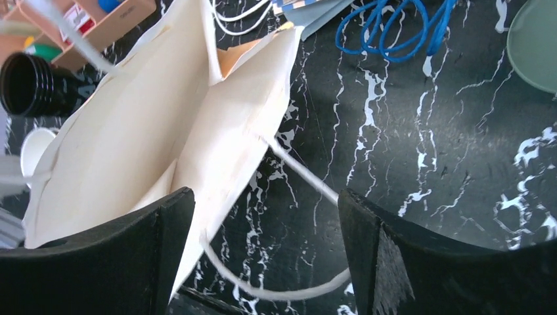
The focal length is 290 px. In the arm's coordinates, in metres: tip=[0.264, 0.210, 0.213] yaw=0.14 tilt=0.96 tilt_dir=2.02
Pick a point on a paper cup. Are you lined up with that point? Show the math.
Paper cup: pixel (39, 138)
Where the gripper would land if it went straight down: (339, 178)
Gap right in the picture ≈ -0.368 m
Gap up in the picture ≈ 0.055 m
Picture right, in the arm's axes = (cos(yaw), sin(yaw)) = (cos(0.14), sin(0.14)) = (0.990, 0.140)
Picture up, in the arm's axes = (-sin(yaw), cos(yaw)) = (-0.140, 0.990)
Move = gap right × picture right + gap up × picture up = -0.368 × (0.990, 0.140) + 0.055 × (-0.140, 0.990) = (-0.372, 0.003) m
Goal = tip + move = (0.264, 0.210) + (-0.372, 0.003) = (-0.108, 0.213) m
Distance to move = √((-0.372)² + 0.003²) = 0.372 m
Lined up (within 0.02 m)? 0.372 ≥ 0.02, so no
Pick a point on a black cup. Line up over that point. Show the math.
Black cup: pixel (39, 85)
Where the gripper would land if it went straight down: (339, 178)
Gap right in the picture ≈ -0.360 m
Gap up in the picture ≈ 0.122 m
Picture right, in the arm's axes = (cos(yaw), sin(yaw)) = (cos(0.14), sin(0.14)) = (0.990, 0.140)
Picture up, in the arm's axes = (-sin(yaw), cos(yaw)) = (-0.140, 0.990)
Move = gap right × picture right + gap up × picture up = -0.360 × (0.990, 0.140) + 0.122 × (-0.140, 0.990) = (-0.373, 0.070) m
Goal = tip + move = (0.264, 0.210) + (-0.373, 0.070) = (-0.109, 0.280) m
Distance to move = √((-0.373)² + 0.070²) = 0.380 m
Lined up to begin with (within 0.02 m)? 0.380 ≥ 0.02, so no
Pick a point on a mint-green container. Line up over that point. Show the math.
Mint-green container: pixel (533, 31)
Where the gripper would land if it went straight down: (339, 178)
Gap right in the picture ≈ 0.184 m
Gap up in the picture ≈ 0.139 m
Picture right, in the arm's axes = (cos(yaw), sin(yaw)) = (cos(0.14), sin(0.14)) = (0.990, 0.140)
Picture up, in the arm's axes = (-sin(yaw), cos(yaw)) = (-0.140, 0.990)
Move = gap right × picture right + gap up × picture up = 0.184 × (0.990, 0.140) + 0.139 × (-0.140, 0.990) = (0.163, 0.163) m
Goal = tip + move = (0.264, 0.210) + (0.163, 0.163) = (0.427, 0.373) m
Distance to move = √(0.163² + 0.163²) = 0.231 m
Lined up to begin with (within 0.02 m)? 0.231 ≥ 0.02, so no
